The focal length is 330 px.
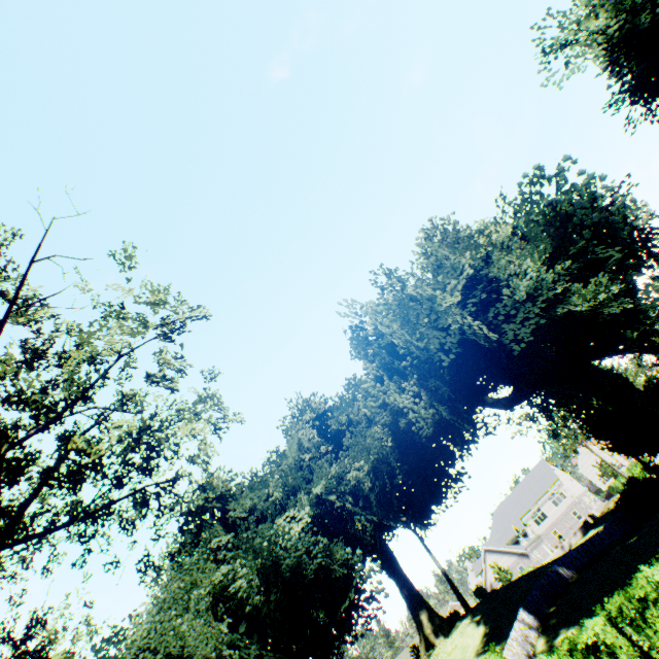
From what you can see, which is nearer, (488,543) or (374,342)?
(374,342)

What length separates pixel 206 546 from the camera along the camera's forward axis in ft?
100

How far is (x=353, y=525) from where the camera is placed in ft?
102

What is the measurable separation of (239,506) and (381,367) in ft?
63.7

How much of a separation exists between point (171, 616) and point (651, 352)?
41.1m

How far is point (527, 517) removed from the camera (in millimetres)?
61562

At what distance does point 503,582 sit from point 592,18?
62.5m

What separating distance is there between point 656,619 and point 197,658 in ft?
82.9

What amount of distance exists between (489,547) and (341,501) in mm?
40530

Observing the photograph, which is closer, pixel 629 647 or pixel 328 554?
pixel 629 647

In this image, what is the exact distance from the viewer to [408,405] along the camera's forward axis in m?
23.2

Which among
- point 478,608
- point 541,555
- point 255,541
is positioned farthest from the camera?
point 541,555

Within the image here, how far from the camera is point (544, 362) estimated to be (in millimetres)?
20359

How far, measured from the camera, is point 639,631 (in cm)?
938

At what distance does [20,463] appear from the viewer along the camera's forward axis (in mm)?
10656

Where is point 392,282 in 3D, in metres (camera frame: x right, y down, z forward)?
(6.44, -4.77, 33.53)

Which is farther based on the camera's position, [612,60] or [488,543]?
[488,543]

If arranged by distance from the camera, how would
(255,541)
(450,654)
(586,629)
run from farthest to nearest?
(450,654), (255,541), (586,629)

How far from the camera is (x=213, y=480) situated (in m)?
34.3

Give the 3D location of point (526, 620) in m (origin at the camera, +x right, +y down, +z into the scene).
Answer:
(12.55, 18.51, 20.97)

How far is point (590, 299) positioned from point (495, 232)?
23.2 ft

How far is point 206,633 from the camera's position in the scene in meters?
24.4

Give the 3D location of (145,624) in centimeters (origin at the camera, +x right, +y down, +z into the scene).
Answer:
(-1341, 2153, 2405)
